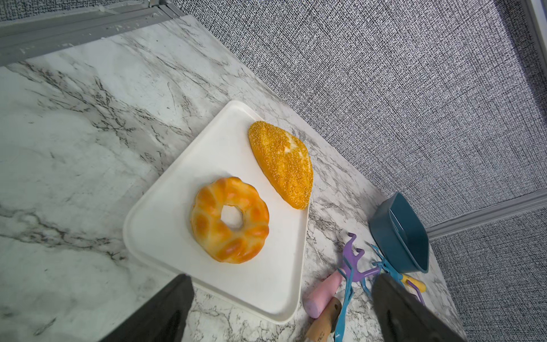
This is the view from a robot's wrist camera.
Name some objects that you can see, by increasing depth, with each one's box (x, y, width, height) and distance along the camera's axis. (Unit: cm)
- white tray: [123, 101, 186, 223], 19.4 cm
- golden oval bread: [191, 177, 78, 87], 20.5 cm
- yellow cylindrical object: [306, 297, 36, 45], 23.9 cm
- blue plastic toy: [334, 257, 20, 85], 25.4 cm
- pink cylindrical object: [303, 270, 41, 49], 25.6 cm
- purple plastic toy: [303, 233, 78, 85], 25.6 cm
- golden oval bread: [248, 121, 65, 88], 31.9 cm
- blue plastic toy: [360, 244, 64, 61], 43.0 cm
- teal plastic container: [369, 192, 60, 82], 43.0 cm

